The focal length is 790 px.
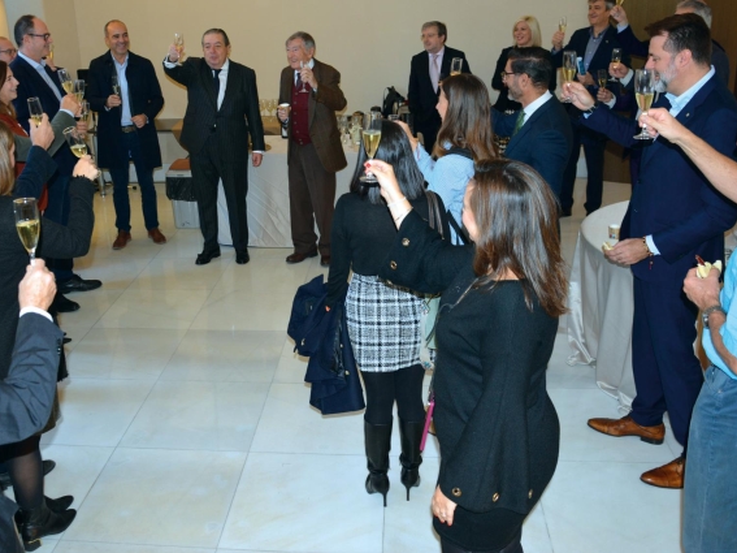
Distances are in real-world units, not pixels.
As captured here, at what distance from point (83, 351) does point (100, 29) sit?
5.31 m

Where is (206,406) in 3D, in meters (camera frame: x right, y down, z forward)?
(-0.86, 0.69, 4.14)

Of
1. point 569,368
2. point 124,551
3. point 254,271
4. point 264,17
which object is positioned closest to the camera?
point 124,551

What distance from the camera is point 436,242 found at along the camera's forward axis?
2.36m

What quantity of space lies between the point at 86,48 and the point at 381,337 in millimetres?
7301

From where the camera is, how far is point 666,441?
376 centimetres

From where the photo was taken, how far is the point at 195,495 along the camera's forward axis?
11.1ft

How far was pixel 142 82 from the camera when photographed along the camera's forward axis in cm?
652

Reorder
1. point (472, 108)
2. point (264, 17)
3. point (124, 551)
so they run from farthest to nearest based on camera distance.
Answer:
point (264, 17) → point (472, 108) → point (124, 551)

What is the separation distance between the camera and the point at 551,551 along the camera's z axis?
10.1 feet

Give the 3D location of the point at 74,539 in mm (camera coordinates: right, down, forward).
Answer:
(-1183, 1058, 3107)

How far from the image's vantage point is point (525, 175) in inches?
79.5

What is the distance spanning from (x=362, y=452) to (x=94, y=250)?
13.0 feet

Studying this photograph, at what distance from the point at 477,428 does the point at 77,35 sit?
27.4ft

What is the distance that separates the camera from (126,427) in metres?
3.93

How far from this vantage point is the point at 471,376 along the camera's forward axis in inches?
79.3

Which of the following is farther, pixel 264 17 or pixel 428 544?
pixel 264 17

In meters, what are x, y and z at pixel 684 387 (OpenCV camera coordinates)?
(1.33, 0.47, 3.40)

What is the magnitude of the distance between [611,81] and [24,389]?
5.82 meters

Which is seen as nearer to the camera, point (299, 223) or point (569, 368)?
point (569, 368)

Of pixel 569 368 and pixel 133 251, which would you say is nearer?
pixel 569 368

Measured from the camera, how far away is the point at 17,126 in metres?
4.24

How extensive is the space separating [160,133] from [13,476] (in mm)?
6470
